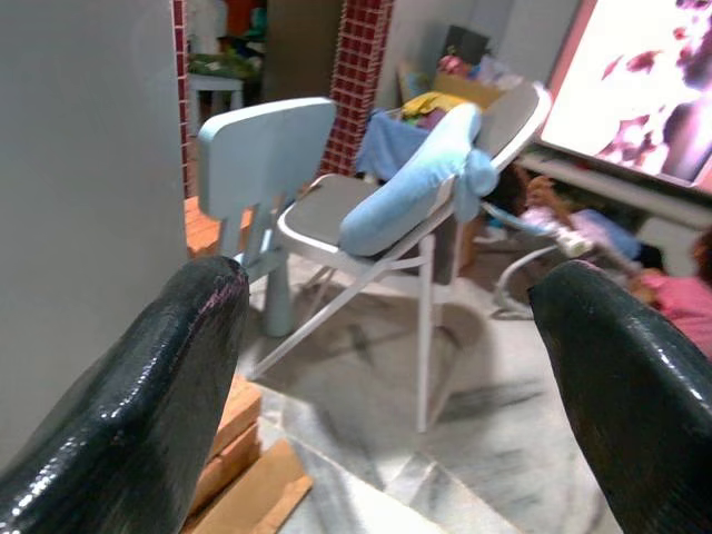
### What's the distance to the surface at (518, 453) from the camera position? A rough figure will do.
1.05m from the camera.

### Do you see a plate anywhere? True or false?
False

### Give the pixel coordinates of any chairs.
(319, 211)

